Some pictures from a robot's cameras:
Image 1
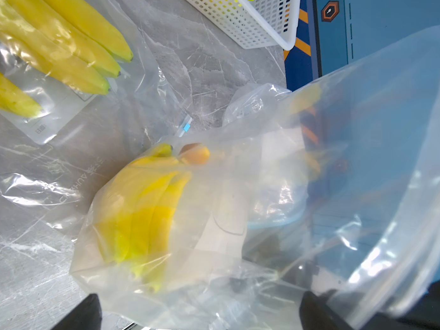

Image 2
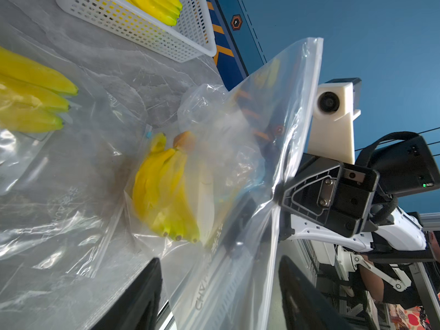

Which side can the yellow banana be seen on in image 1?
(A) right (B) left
B

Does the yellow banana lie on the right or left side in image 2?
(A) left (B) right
A

